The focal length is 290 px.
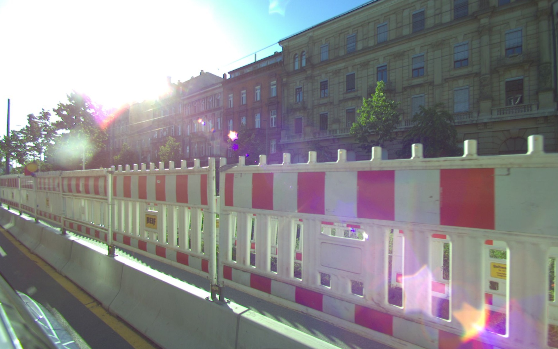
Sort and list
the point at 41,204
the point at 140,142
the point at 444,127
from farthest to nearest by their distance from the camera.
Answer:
the point at 140,142 → the point at 444,127 → the point at 41,204

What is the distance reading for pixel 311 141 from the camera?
33.4 metres

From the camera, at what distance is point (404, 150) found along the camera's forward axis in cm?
2202

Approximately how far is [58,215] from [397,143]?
1068 inches

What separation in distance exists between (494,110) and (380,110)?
13711 mm

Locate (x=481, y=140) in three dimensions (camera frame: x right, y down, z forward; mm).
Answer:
(16356, -2537, 22908)

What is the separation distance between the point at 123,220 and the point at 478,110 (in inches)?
1017

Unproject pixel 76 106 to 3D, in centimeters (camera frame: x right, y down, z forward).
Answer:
(-880, -290, 1289)

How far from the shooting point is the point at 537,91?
20994 mm

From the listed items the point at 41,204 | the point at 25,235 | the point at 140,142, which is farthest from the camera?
the point at 140,142

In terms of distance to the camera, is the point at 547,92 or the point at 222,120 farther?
the point at 222,120

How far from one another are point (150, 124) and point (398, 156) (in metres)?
66.0

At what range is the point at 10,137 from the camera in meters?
26.6

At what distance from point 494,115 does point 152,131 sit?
190 ft

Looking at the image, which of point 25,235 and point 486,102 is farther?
point 486,102

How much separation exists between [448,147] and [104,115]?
22.7 metres

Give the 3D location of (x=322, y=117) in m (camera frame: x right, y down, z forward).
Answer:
(5.45, -6.24, 33.37)

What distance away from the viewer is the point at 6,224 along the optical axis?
8706 mm

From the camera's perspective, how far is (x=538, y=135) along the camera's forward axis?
2079 cm

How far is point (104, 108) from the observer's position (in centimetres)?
1383

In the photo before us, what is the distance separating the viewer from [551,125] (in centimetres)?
2024

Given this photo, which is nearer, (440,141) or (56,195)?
(56,195)

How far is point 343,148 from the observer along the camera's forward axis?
31031mm
